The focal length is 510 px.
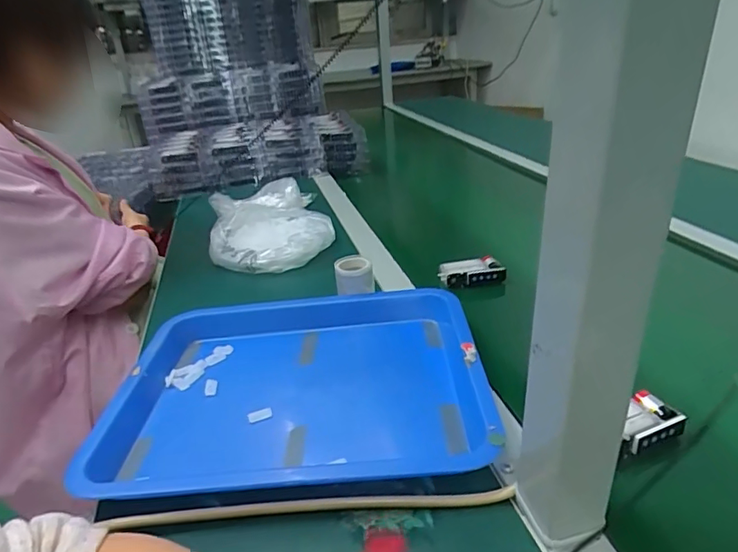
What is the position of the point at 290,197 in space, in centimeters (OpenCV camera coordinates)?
(-14.9, -14.9, 96.1)

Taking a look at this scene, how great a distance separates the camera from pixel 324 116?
136.2cm

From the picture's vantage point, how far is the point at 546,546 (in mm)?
321

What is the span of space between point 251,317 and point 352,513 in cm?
27.6

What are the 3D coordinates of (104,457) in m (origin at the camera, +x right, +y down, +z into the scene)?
(-0.217, 0.150, 0.417)

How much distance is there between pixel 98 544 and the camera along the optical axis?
0.27 meters

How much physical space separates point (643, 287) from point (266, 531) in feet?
0.96

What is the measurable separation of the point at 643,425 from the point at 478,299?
0.30m

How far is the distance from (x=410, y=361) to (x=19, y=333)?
1.710 ft

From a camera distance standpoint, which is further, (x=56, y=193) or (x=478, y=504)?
(x=56, y=193)

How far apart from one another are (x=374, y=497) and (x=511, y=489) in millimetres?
97

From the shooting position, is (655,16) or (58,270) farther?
(58,270)

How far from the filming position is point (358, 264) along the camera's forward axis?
592 mm

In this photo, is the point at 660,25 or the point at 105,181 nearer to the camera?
the point at 660,25

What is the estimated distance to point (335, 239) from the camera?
0.80 meters

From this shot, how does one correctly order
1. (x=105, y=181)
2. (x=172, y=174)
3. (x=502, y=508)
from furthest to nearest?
(x=105, y=181), (x=172, y=174), (x=502, y=508)

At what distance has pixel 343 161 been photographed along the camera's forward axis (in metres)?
1.20

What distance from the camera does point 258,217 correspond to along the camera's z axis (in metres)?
0.85

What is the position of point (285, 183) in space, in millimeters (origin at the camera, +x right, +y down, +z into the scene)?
(-163, -179, 981)

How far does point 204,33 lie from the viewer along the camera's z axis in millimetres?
1601

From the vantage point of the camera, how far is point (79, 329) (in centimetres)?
78.1

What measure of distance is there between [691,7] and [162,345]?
50.8 centimetres

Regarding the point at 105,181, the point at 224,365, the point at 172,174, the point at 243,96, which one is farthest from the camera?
the point at 105,181
